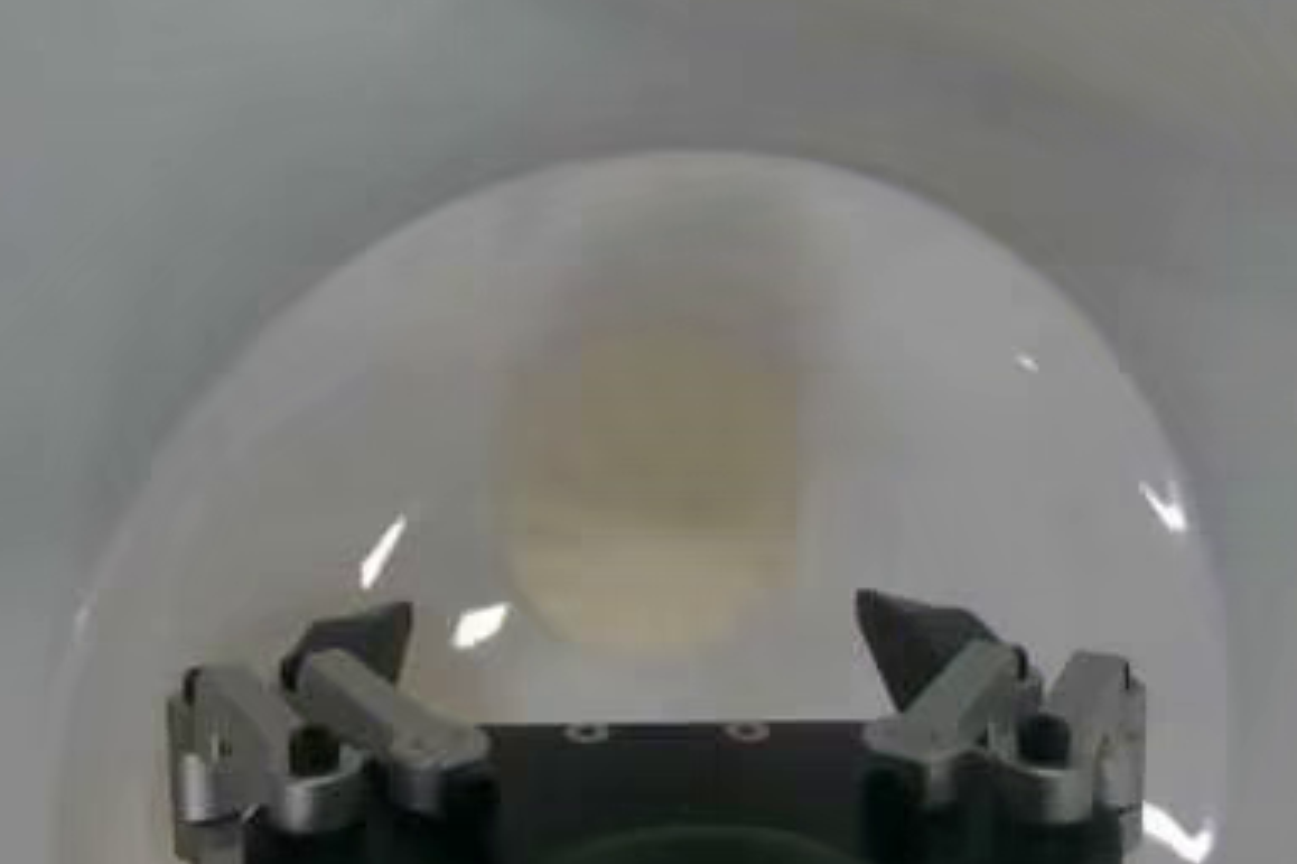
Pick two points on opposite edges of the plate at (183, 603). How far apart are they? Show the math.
Real size: about 29.1 cm
Opposite edges: (109, 559), (1204, 559)
Size in the image = 1204 - 109 = 1095 px
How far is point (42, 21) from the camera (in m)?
0.255
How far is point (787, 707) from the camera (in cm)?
30.2
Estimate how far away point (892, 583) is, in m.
0.305
